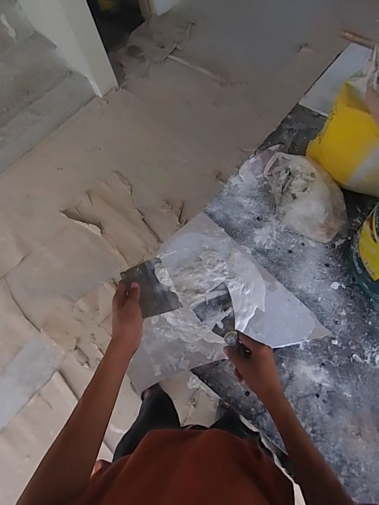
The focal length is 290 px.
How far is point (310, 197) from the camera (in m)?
0.755
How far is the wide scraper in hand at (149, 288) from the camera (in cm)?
57.6
